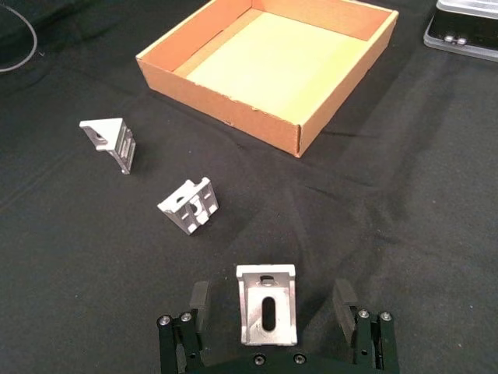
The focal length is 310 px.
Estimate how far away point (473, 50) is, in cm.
33.1
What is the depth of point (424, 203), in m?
0.245
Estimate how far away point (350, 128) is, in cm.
29.4
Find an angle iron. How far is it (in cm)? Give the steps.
Pixel: (266, 315)
Edge pixels: (265, 265), (267, 344)
Size in pixels = sqrt((267 - 265)^2 + (344 - 265)^2) = 79 px
Actual size: about 5.1 cm
Distance from the camera = focal length * actual size / size in pixels = 310 * 5.1 / 79 = 20.0 cm
